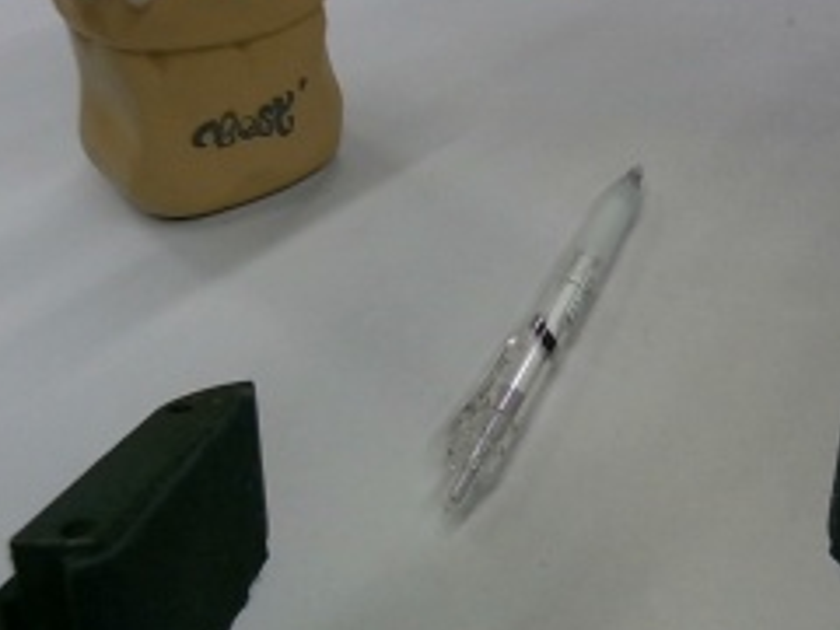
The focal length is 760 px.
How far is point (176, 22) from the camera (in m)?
0.20
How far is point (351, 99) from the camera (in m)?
0.29
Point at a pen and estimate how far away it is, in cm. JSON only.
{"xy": [491, 414], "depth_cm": 20.4}
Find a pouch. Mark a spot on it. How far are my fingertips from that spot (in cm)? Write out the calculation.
Where the fingertips would meet: at (558, 411), depth ≈ 11.2 cm
Pouch: at (208, 89), depth ≈ 21.5 cm
Ahead = object depth - fingertip depth = 21.5 - 11.2 = 10.3 cm
Right of the fingertips ≈ -9.0 cm
Down from the fingertips ≈ -8.6 cm
Straight-line distance = √(ahead² + right² + down²) = √(10.3² + (-9.0)² + (-8.6)²) = 16.2 cm
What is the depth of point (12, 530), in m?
0.18
